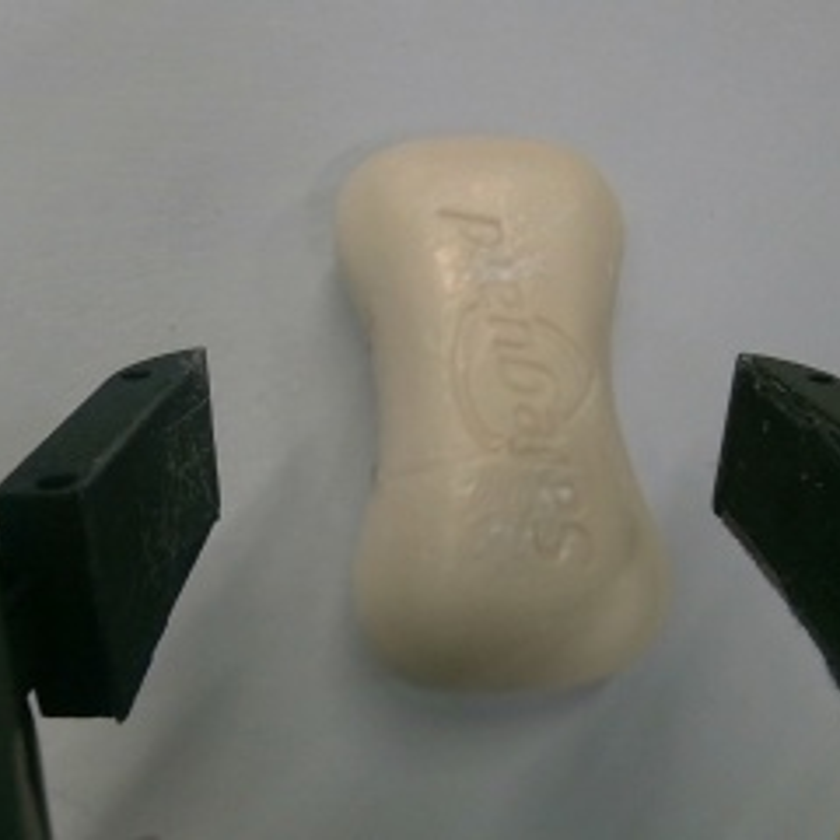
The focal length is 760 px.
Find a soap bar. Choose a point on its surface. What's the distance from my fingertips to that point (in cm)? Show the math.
Where the fingertips would meet: at (453, 387), depth ≈ 10.8 cm
Soap bar: at (509, 568), depth ≈ 11.1 cm
Ahead = object depth - fingertip depth = 11.1 - 10.8 = 0.3 cm
Right of the fingertips ≈ 0.8 cm
Down from the fingertips ≈ 2.6 cm
Total distance = sqrt(ahead^2 + right^2 + down^2) = sqrt(0.3^2 + 0.8^2 + 2.6^2) = 2.7 cm
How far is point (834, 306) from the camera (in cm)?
16.3
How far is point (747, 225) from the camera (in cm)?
16.4
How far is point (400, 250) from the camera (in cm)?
12.1
